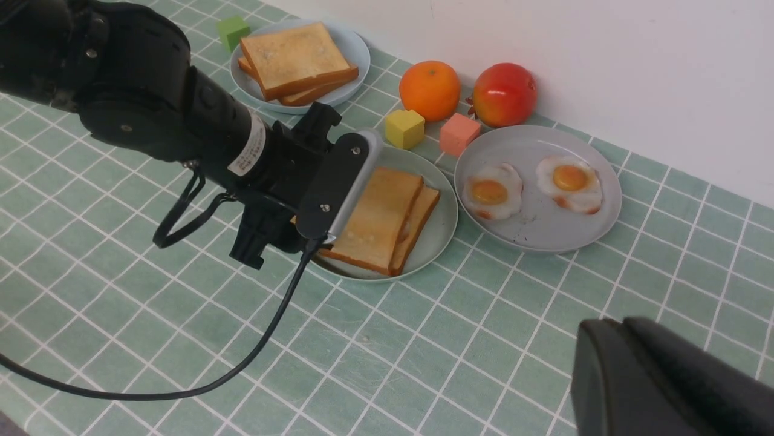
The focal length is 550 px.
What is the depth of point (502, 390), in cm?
49.6
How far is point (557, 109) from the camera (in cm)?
69.0
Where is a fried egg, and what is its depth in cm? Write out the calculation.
Pixel: (493, 186)
Endpoints: (462, 198), (522, 187)
Apparent size = √((522 − 462)² + (198 − 187)²) = 61 px
Real size ≈ 7.1 cm
Distance from the camera = focal length × real size ÷ apparent size = 550 × 7.1 ÷ 61 = 64.0 cm
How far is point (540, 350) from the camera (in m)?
0.519
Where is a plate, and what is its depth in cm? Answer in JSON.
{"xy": [546, 229], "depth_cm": 59.9}
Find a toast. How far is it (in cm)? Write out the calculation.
Pixel: (297, 61)
Endpoints: (252, 70), (337, 49)
Apparent size = √((337 − 252)² + (70 − 49)²) = 88 px
Real size ≈ 11.5 cm
Distance from the camera = focal length × real size ÷ apparent size = 550 × 11.5 ÷ 88 = 71.9 cm
